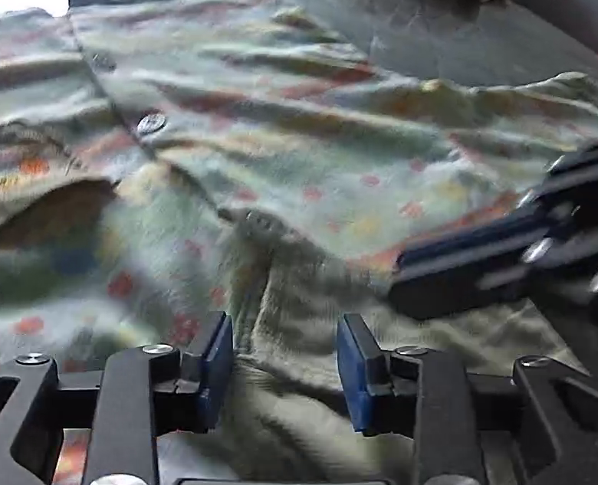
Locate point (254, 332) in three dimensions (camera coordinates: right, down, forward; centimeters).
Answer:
(-1.3, 2.8, 17.2)

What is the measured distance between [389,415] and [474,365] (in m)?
0.093

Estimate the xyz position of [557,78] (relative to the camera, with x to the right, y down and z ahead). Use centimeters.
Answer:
(22.2, -13.6, 43.7)

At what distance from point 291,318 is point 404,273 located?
3.8cm

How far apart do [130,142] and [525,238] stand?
17.1 cm

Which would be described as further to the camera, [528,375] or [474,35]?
[474,35]

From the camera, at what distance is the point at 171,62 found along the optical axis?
0.313 m

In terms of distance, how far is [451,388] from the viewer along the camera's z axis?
0.297 feet

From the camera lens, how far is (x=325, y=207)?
0.235 m

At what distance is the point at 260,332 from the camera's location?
17.2 cm

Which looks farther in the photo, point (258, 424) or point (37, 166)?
point (37, 166)

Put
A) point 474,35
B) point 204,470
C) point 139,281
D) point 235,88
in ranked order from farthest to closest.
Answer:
point 474,35, point 235,88, point 139,281, point 204,470

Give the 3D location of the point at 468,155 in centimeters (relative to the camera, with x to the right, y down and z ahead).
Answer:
(9.2, -4.6, 29.5)

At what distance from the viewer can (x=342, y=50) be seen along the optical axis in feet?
1.170

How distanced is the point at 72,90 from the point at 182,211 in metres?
0.115

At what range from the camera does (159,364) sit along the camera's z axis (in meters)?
0.103

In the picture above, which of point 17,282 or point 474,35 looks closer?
point 17,282

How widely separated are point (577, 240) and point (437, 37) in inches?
14.08

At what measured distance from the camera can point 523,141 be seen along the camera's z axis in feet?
1.088

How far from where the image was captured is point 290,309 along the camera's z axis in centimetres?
18.3

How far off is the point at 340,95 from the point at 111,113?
12.8 cm

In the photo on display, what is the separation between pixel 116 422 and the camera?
0.079 meters

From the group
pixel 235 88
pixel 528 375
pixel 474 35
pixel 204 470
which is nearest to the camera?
pixel 528 375
